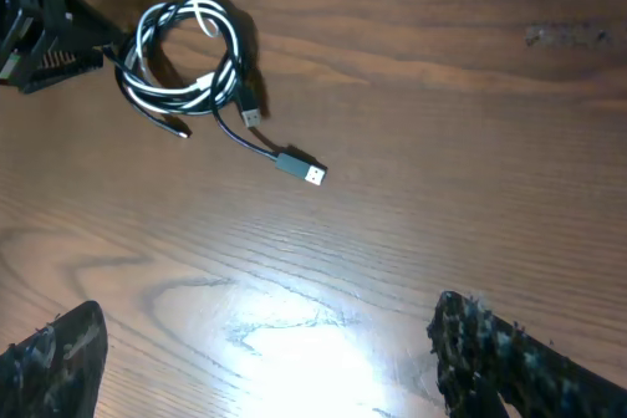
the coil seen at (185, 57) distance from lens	0.365 metres.
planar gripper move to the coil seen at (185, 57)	0.068 metres to the left; 0.030 metres up.
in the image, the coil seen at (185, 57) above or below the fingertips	Above.
